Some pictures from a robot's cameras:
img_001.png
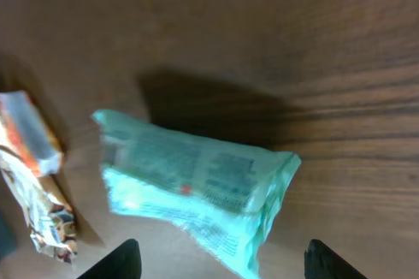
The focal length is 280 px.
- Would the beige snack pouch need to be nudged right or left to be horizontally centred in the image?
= right
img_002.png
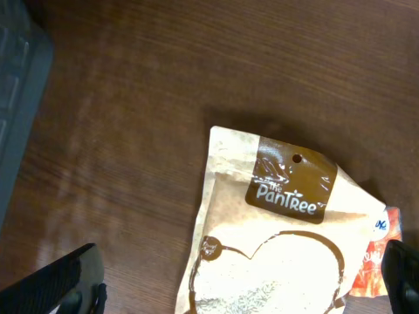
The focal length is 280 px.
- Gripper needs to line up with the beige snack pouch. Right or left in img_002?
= right
